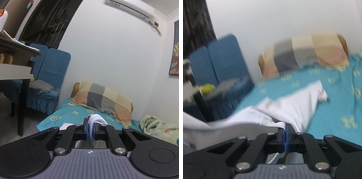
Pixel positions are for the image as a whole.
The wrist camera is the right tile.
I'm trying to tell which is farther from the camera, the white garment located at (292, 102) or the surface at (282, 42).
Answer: surface at (282, 42)
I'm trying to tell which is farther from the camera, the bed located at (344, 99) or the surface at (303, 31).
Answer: surface at (303, 31)
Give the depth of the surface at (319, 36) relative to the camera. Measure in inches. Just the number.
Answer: 41.9
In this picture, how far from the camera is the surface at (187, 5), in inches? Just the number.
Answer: 54.5
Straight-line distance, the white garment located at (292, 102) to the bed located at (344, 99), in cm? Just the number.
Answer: 21.1
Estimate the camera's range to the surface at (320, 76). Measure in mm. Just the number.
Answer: 774
